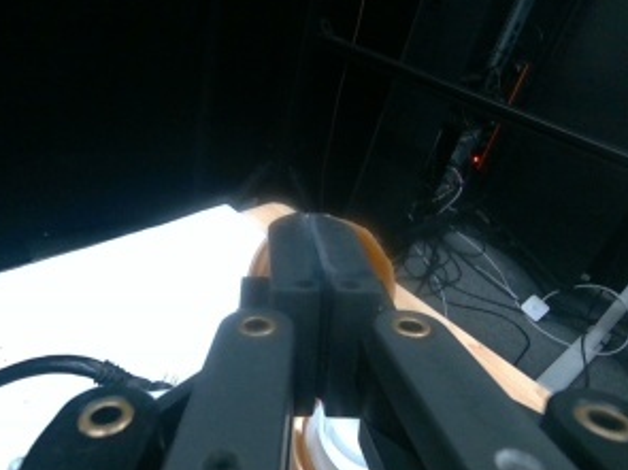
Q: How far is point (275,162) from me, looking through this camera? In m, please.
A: 1.5 m
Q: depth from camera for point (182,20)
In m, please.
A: 1.1 m
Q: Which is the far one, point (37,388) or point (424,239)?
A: point (424,239)
